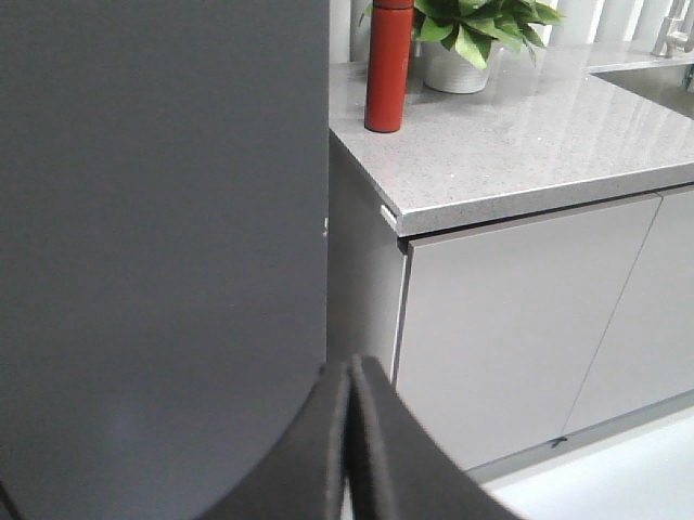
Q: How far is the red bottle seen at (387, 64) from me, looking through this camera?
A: 84.2 centimetres, roughly.
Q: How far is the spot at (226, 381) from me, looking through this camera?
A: 74.5 centimetres, roughly.
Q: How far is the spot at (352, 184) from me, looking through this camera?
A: 86.6 centimetres, roughly.
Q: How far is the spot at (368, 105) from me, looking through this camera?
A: 90.1 centimetres, roughly.
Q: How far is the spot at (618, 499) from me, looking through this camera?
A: 127.1 centimetres, roughly.
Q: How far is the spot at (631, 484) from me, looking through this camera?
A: 130.4 centimetres, roughly.
